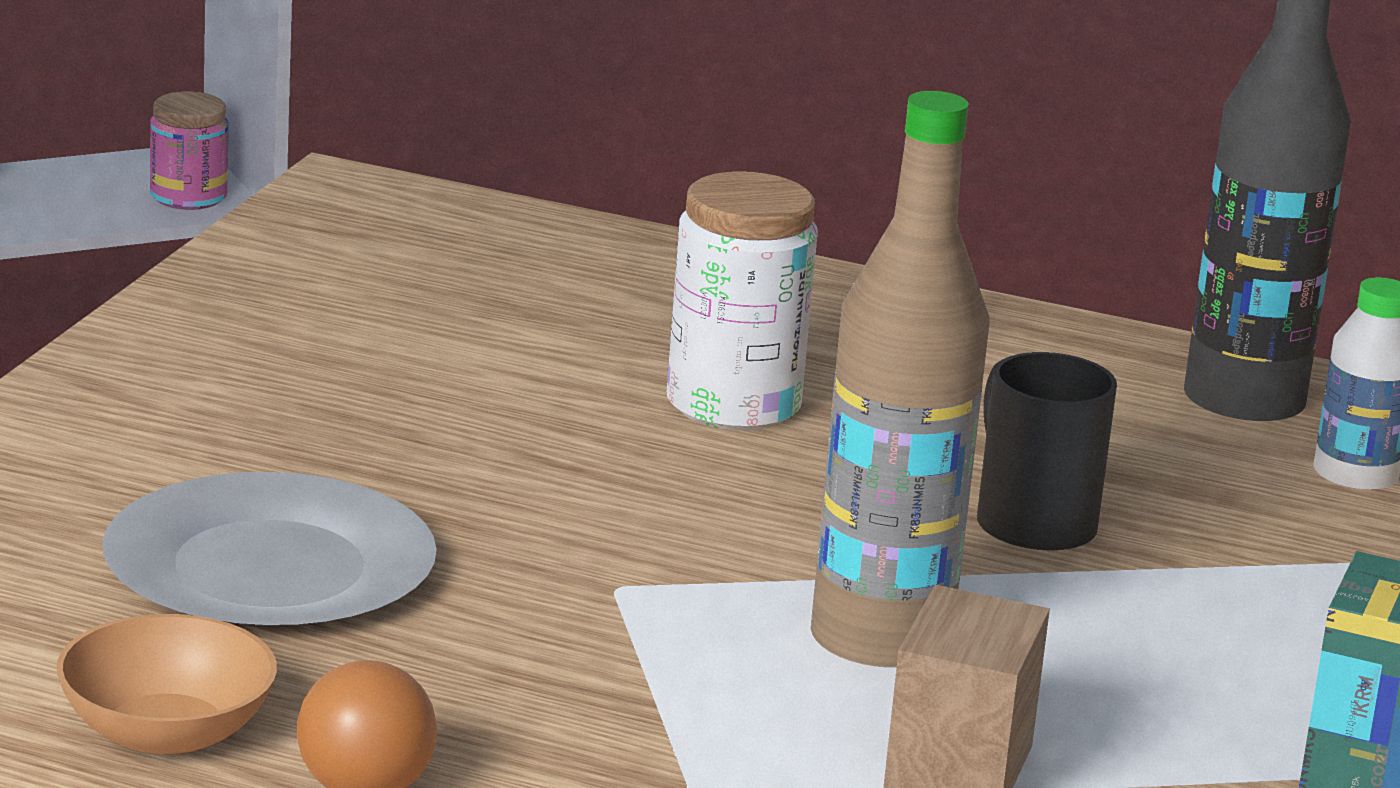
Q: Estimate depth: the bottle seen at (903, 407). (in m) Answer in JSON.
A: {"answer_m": 1.82}
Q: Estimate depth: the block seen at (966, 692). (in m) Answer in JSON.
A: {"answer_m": 1.73}
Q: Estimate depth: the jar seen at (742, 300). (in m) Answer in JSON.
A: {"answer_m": 2.09}
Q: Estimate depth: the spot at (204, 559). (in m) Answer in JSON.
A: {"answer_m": 1.92}
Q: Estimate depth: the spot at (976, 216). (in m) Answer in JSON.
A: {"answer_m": 4.70}
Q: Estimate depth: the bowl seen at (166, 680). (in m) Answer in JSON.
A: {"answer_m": 1.80}
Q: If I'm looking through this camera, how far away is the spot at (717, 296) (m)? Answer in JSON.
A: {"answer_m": 2.09}
